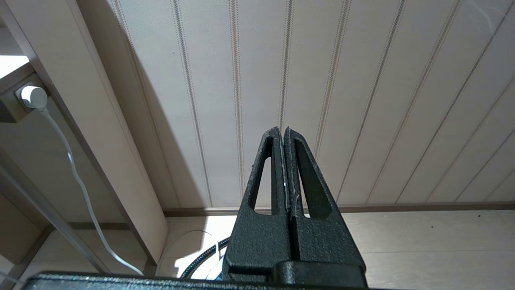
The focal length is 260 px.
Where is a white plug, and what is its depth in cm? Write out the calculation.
Pixel: (34, 98)
Edge pixels: (33, 107), (34, 86)
Size in the image = √((34 − 33)² + (107 − 86)²) = 21 px
Physical size ≈ 3.3 cm
Depth = focal length × physical size ÷ size in the image = 260 × 3.3 ÷ 21 = 40.9 cm
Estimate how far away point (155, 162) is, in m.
0.833
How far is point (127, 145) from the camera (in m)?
0.691
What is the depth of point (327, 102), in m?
0.659
